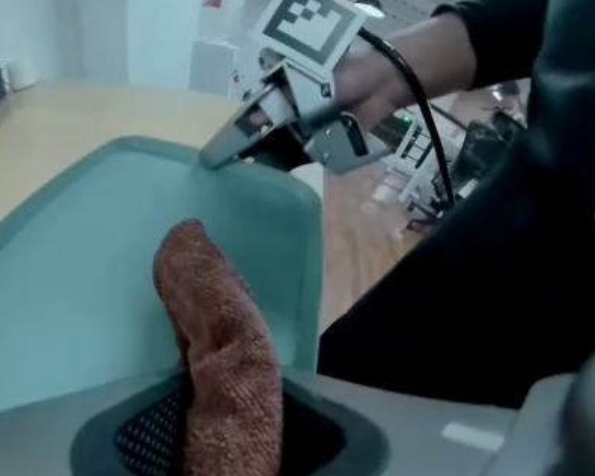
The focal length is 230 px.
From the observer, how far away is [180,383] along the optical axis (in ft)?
0.25

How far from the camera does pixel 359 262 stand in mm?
1496

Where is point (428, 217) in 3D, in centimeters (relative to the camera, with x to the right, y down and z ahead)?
(136.8, -21.9, 237.1)

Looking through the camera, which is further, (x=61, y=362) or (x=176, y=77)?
(x=176, y=77)

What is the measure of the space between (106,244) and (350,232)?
1.65 m

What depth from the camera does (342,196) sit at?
2.03 meters

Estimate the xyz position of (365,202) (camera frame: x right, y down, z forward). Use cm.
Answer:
(61.3, -31.7, 211.3)

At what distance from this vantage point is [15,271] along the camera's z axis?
0.07 meters

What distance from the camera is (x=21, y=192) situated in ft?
0.37

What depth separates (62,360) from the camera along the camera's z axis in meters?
0.07

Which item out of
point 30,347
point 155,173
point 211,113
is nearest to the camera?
point 30,347

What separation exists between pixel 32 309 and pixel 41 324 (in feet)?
0.04

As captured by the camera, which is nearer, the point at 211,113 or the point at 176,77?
the point at 211,113

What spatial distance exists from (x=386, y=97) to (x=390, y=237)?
1.83m

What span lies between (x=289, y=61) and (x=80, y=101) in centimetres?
44.9

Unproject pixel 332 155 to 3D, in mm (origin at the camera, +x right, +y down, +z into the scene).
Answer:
(32, -72, 204)

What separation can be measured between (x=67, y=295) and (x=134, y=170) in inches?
5.79

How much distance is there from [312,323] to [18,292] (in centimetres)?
19.5

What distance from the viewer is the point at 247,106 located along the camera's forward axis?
18.2cm

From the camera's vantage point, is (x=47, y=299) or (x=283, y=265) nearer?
(x=47, y=299)

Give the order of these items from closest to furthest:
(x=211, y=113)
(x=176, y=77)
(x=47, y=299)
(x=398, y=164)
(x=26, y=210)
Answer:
(x=47, y=299) < (x=26, y=210) < (x=211, y=113) < (x=176, y=77) < (x=398, y=164)

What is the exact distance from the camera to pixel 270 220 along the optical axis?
0.20 meters

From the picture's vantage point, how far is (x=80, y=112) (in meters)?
0.25
